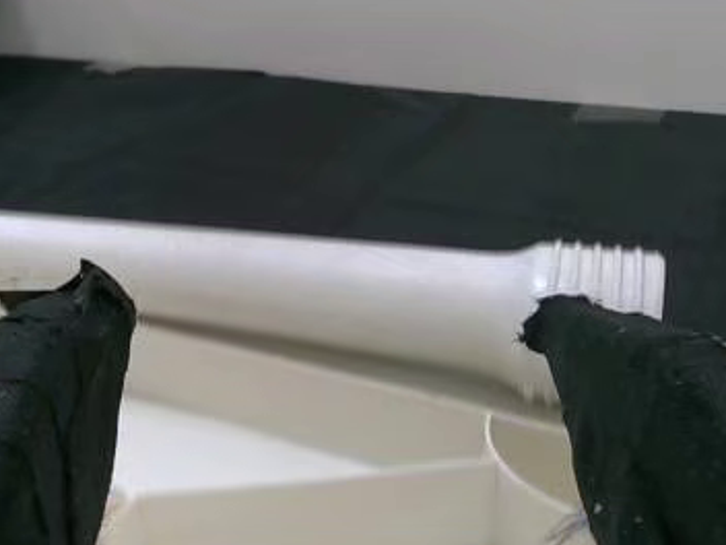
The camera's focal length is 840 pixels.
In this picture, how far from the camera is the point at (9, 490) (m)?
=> 0.063 m.
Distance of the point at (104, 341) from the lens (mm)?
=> 91 mm.
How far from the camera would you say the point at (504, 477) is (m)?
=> 0.255 m.
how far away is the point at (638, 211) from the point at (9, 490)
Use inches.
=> 18.1 in.
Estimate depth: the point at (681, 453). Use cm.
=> 7.6 cm.
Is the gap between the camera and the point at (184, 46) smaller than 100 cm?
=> Yes.
